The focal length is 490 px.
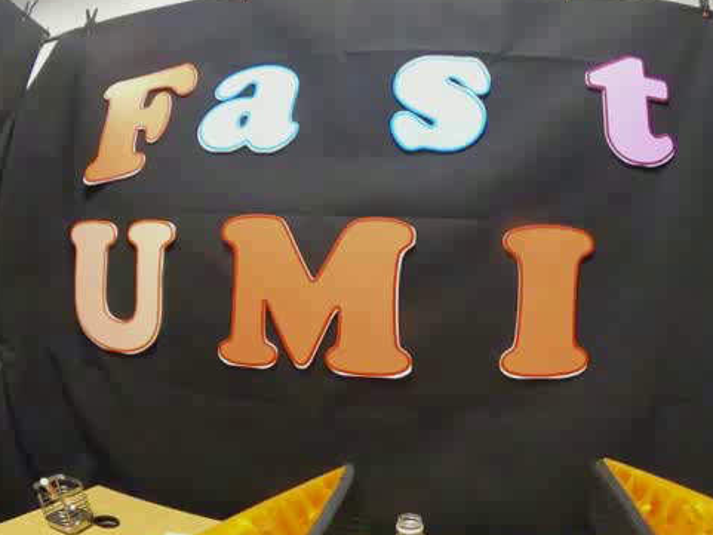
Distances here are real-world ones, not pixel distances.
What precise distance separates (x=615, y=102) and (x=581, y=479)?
33.23 inches

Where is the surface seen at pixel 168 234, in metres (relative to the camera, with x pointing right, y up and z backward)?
(-0.386, 0.072, -0.907)

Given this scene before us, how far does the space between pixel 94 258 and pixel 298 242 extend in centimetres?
49.4

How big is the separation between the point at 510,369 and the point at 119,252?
82.9 cm

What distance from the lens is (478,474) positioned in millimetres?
762

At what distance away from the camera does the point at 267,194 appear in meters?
0.88

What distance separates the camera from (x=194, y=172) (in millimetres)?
919

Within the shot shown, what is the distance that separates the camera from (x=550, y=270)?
773 millimetres

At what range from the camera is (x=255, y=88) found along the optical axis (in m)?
0.94

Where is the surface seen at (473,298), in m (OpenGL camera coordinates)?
(0.200, -0.061, -0.796)

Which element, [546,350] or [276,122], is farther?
[276,122]

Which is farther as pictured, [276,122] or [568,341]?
[276,122]

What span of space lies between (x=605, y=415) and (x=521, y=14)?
975mm

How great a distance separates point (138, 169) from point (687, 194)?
45.14 inches

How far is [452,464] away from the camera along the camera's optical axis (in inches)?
30.45

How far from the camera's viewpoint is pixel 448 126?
838 mm

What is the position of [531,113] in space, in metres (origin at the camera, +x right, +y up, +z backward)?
(0.322, 0.339, -0.817)

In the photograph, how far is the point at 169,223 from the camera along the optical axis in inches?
35.94

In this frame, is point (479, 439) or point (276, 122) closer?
point (479, 439)

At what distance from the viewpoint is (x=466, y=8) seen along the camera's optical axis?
900mm

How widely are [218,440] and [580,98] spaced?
3.429ft
